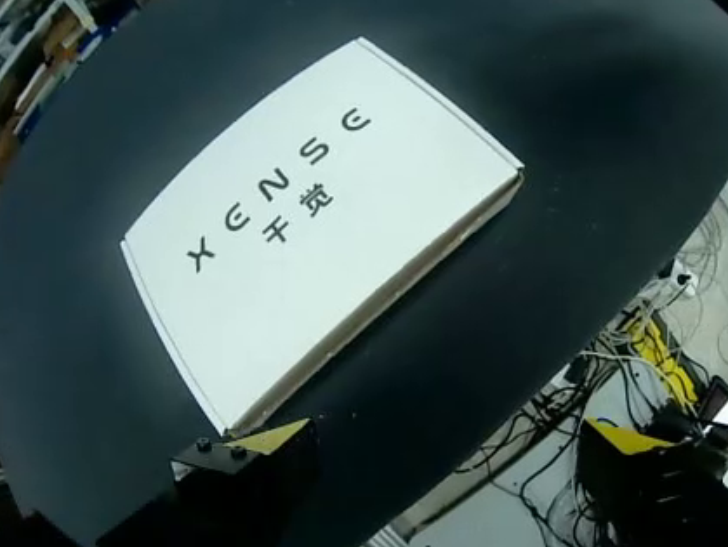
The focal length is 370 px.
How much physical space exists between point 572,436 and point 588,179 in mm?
780

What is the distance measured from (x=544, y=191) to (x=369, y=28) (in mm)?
203

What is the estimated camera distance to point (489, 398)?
7.06 inches

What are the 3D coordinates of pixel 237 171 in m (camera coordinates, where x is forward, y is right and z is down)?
(0.189, -0.072, -0.056)

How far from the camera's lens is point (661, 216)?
18.2 cm

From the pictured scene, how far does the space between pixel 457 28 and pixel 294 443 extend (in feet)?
1.005

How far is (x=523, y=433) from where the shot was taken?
77.6cm

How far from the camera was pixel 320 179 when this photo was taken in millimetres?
180

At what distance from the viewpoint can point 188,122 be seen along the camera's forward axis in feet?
0.888

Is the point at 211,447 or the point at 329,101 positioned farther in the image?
the point at 329,101

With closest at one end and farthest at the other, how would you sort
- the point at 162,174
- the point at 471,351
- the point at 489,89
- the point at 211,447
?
the point at 211,447
the point at 471,351
the point at 489,89
the point at 162,174

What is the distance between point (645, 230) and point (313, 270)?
20.3 centimetres

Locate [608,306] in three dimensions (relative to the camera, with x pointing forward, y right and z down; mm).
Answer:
(177, 141, 18)

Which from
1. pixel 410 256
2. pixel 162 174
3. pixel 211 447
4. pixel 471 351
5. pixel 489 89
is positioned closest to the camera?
pixel 211 447

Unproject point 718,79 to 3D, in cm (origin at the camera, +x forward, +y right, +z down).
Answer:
(19.9, 33.9, -21.8)

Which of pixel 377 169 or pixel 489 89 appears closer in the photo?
pixel 377 169

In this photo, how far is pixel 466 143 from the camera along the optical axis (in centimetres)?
17.5

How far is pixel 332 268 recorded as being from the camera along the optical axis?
0.547 feet

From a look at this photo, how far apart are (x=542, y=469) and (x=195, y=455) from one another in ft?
2.936

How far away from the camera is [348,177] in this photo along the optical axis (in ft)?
0.584

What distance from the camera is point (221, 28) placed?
0.302 metres

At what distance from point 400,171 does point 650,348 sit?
0.977m

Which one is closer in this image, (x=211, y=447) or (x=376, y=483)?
(x=211, y=447)
